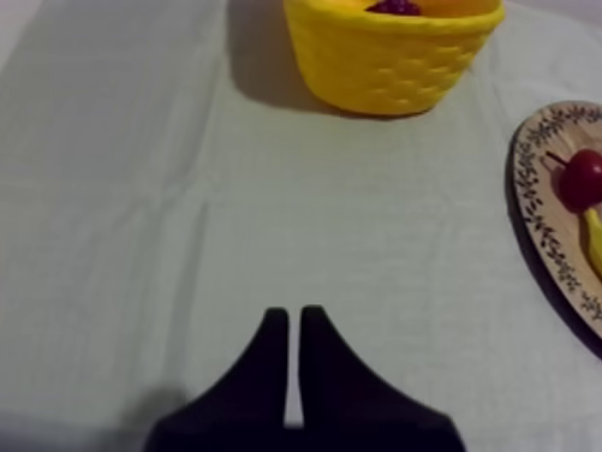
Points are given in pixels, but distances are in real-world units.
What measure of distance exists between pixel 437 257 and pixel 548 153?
174 mm

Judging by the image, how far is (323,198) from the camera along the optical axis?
35.3 cm

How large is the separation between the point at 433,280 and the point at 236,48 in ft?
0.988

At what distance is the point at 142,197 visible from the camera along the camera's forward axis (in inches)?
13.35

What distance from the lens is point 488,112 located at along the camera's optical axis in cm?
43.4

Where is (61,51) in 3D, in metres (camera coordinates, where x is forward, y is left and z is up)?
(0.437, 0.261, 0.194)

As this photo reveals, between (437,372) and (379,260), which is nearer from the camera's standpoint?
(437,372)

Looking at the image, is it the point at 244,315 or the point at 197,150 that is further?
the point at 197,150

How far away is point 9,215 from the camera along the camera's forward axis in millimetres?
319

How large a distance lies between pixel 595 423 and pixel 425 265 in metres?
0.180

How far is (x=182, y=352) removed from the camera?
0.276 meters

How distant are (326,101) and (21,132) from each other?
0.284 m

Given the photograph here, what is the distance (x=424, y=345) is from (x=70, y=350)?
0.764 feet

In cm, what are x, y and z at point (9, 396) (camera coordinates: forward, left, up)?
(24.3, 18.8, -11.1)

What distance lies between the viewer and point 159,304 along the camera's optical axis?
0.293 metres

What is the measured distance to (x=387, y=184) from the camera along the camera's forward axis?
1.206ft

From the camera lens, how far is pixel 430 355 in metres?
0.290

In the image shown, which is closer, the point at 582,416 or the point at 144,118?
the point at 582,416

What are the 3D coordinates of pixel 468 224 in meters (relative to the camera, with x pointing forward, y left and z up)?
(0.352, -0.132, 0.002)

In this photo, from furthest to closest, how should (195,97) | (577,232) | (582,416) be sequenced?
(195,97)
(577,232)
(582,416)

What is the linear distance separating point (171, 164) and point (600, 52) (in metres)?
0.617

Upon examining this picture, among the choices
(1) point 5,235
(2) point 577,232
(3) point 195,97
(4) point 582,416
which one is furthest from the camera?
(3) point 195,97

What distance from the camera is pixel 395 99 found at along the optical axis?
0.385m
